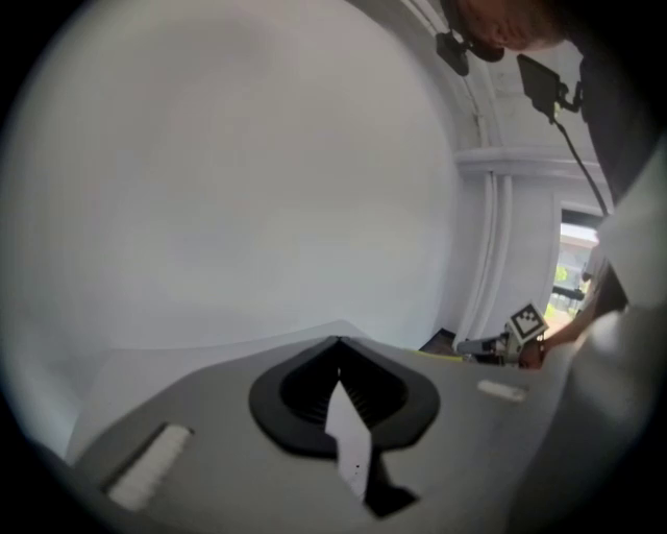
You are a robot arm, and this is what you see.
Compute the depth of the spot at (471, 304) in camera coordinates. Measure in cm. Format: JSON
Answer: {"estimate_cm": 143.9}
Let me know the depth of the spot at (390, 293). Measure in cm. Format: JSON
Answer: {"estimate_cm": 74.4}
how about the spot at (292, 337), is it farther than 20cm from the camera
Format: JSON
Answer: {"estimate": true}
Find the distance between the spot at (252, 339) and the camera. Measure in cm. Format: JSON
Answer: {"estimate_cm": 39.4}
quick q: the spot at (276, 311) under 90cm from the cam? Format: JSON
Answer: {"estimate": true}
